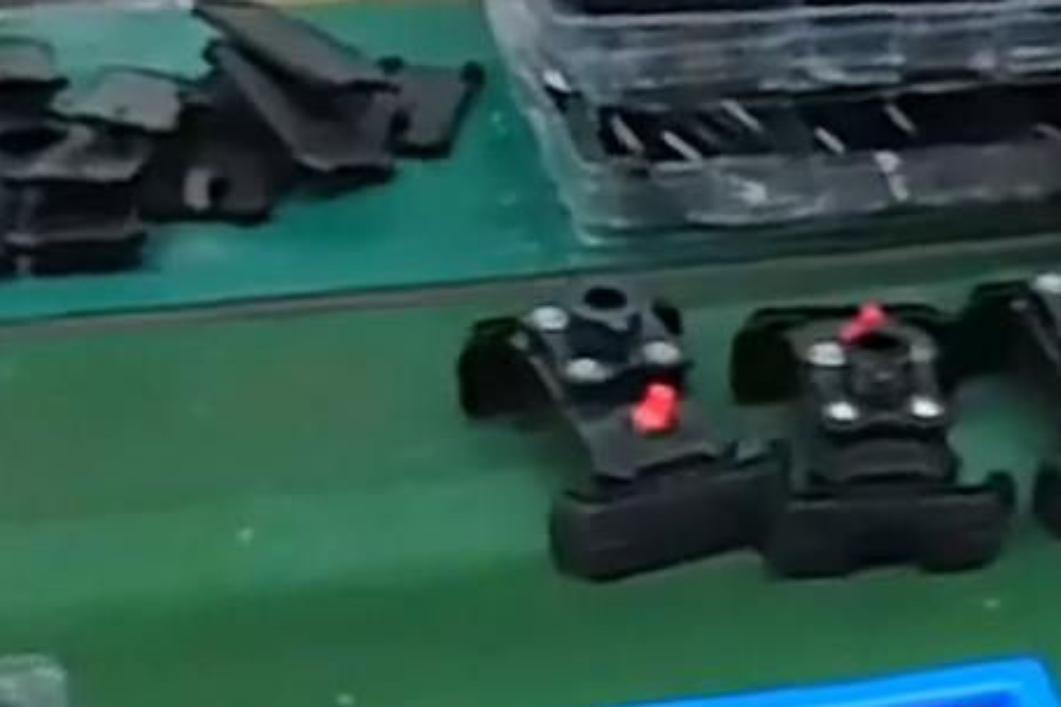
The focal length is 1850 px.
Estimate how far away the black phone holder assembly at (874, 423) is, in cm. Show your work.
Endpoints: (752, 315), (992, 560)
Actual span ≈ 13.1 cm
Span in the image = √((992 - 752)² + (560 - 315)²) = 343 px
Depth = focal length × actual span / span in the image = 1850 × 13.1 / 343 = 70.7 cm
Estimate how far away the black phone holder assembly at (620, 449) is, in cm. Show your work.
Endpoints: (548, 302), (701, 560)
Actual span ≈ 11.2 cm
Span in the image = √((701 - 548)² + (560 - 302)²) = 300 px
Depth = focal length × actual span / span in the image = 1850 × 11.2 / 300 = 69.1 cm
